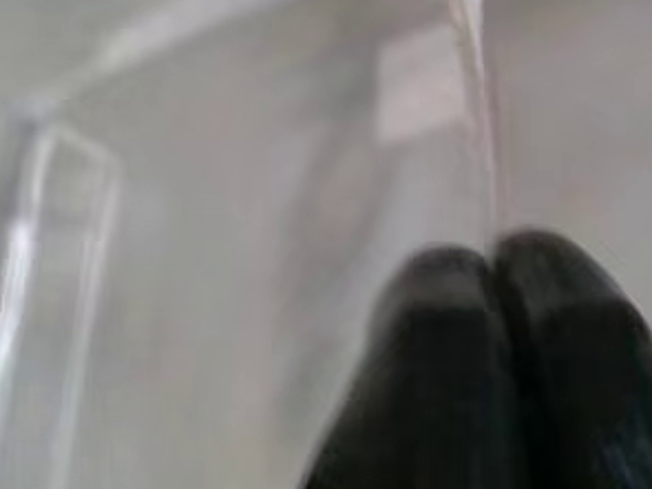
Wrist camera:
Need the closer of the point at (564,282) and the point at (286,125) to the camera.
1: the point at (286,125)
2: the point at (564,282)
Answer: 2: the point at (564,282)
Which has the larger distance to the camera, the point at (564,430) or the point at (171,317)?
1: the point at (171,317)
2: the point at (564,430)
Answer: 1: the point at (171,317)
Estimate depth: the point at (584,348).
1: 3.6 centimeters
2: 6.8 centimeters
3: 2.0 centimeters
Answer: 2: 6.8 centimeters
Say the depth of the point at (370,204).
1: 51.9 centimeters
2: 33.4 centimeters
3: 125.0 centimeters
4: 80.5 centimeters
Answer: 4: 80.5 centimeters
